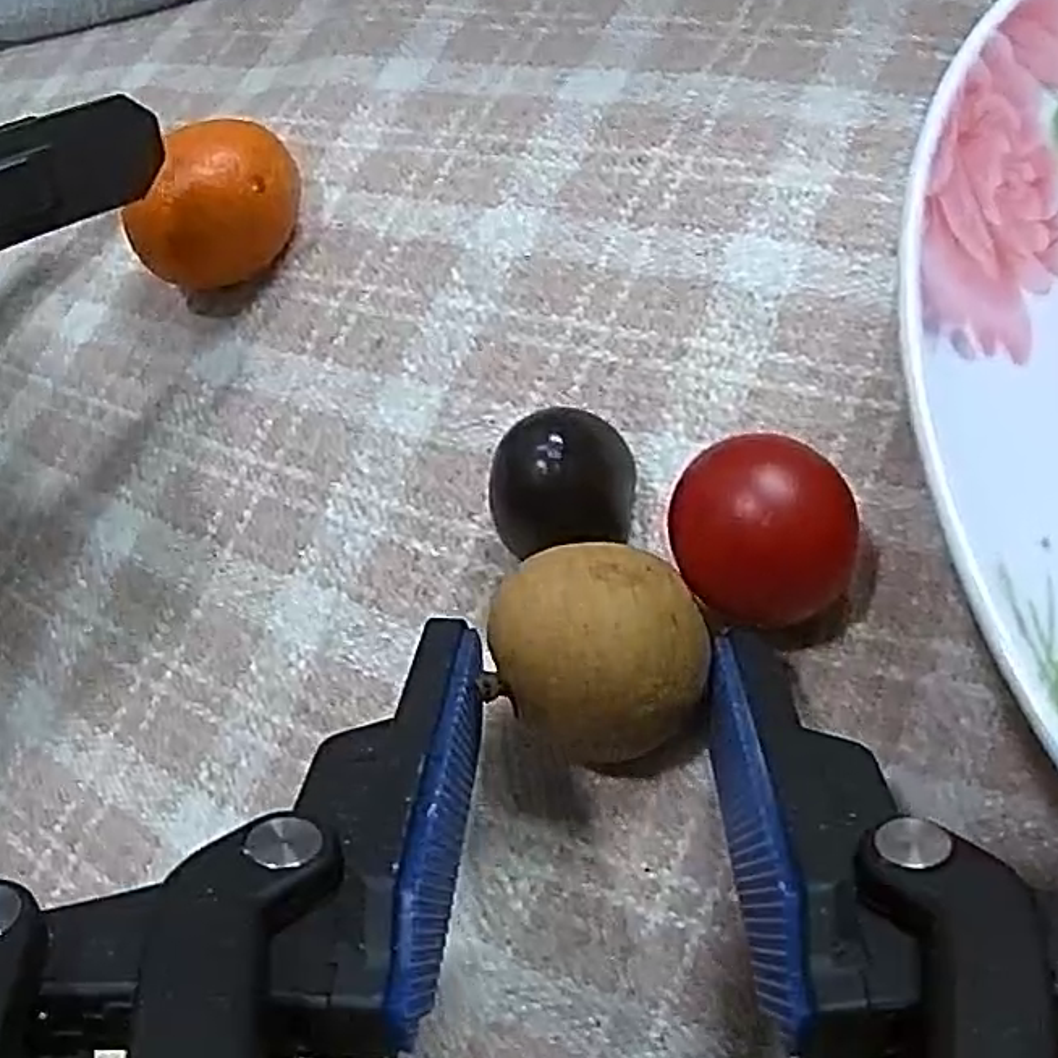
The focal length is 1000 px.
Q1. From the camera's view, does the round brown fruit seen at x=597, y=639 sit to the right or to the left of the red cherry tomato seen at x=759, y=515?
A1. left

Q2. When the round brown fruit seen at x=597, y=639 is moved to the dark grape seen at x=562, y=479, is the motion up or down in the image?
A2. up

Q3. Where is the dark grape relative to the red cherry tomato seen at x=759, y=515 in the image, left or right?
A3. left

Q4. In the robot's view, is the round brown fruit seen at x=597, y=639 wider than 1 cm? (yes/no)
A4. yes

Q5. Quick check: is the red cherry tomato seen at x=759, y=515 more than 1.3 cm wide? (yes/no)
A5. yes

